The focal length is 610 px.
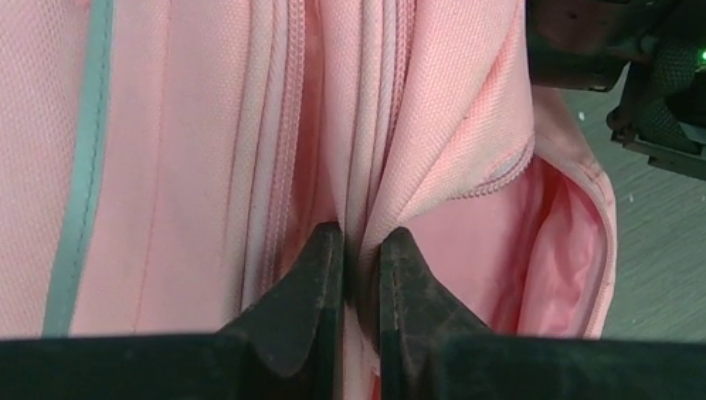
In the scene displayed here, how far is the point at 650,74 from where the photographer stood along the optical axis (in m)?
0.223

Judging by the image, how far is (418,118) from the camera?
0.411 ft

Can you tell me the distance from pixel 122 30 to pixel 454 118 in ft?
0.263

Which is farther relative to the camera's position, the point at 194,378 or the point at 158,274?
the point at 158,274

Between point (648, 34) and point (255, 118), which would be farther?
point (648, 34)

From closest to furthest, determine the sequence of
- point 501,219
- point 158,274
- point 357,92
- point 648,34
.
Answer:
1. point 357,92
2. point 158,274
3. point 648,34
4. point 501,219

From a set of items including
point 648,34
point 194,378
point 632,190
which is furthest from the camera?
point 632,190

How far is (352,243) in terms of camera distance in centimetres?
13.0

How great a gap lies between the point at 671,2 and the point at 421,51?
0.087 metres

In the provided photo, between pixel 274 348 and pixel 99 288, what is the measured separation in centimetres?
9.7

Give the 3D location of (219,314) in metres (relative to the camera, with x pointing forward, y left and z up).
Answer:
(0.149, 0.032, -0.027)

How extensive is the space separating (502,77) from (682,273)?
318 mm

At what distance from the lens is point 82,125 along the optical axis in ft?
0.493

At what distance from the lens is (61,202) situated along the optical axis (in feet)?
0.525

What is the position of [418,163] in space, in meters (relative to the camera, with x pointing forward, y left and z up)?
(0.126, -0.014, 0.008)

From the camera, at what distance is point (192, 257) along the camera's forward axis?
0.149 metres

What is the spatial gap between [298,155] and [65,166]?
0.062m

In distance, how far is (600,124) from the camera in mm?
392

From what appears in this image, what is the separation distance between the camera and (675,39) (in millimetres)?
198

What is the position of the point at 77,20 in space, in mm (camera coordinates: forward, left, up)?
(149, 68, 44)

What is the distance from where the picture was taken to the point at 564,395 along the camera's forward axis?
3.3 centimetres

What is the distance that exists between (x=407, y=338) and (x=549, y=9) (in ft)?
0.452

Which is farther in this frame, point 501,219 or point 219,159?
point 501,219
